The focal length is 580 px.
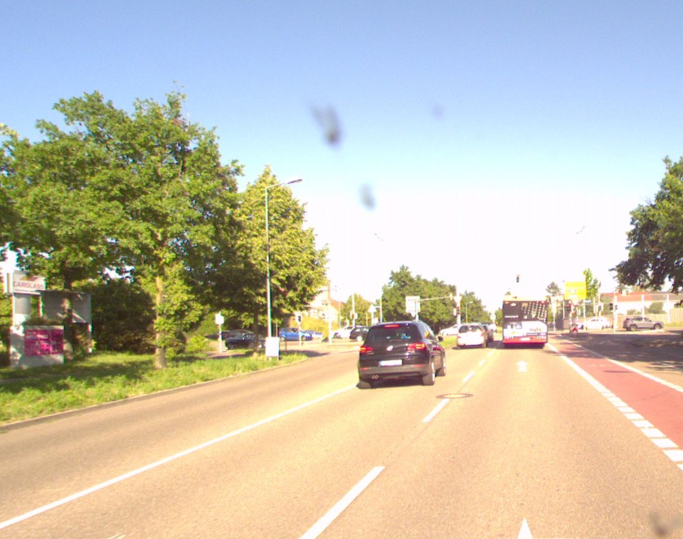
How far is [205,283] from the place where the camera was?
103 feet

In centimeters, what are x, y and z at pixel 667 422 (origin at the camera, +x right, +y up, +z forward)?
(475, -222, 749)

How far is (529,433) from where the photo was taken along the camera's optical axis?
7.41m

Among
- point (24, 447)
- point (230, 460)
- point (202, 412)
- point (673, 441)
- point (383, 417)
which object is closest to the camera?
point (673, 441)

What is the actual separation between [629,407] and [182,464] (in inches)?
268

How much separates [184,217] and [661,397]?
16.4 metres

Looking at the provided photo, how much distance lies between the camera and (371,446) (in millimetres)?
7598

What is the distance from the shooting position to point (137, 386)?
18063 mm

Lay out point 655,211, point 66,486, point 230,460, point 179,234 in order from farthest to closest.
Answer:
point 655,211 → point 179,234 → point 230,460 → point 66,486

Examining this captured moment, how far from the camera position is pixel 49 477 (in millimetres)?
7708

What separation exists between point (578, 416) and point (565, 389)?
3612 millimetres

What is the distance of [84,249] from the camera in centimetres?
2171

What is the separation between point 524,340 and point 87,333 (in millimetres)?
25652

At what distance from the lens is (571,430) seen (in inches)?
293

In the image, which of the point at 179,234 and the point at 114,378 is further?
the point at 179,234

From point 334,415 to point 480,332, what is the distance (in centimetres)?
2467

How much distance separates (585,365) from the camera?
1832 centimetres

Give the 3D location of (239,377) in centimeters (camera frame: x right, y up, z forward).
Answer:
(-334, -392, 2278)

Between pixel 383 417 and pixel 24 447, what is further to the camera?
pixel 24 447

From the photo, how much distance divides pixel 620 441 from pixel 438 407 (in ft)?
14.0

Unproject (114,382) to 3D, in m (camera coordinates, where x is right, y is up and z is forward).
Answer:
(-5.69, -3.09, 18.04)

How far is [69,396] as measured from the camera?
1612cm

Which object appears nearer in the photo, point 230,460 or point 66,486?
point 66,486
